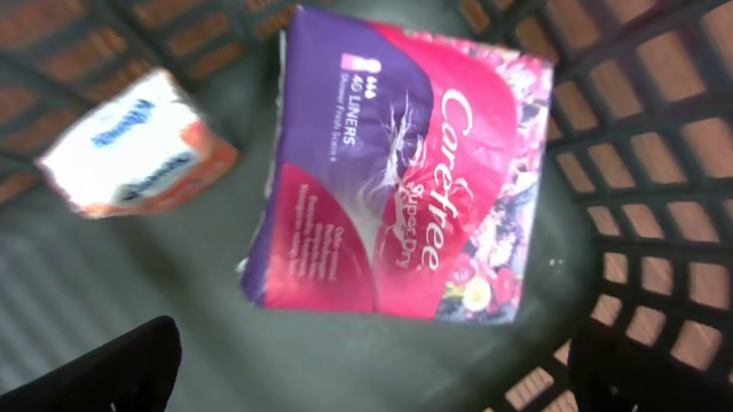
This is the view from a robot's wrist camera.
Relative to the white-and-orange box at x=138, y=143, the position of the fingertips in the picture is lower.
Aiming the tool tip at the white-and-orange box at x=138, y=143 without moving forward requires 8 cm to the left and 4 cm up.
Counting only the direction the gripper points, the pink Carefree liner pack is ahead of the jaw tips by 8 cm.
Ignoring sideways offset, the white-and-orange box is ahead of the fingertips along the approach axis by 5 cm.
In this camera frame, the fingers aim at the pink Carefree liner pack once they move up.
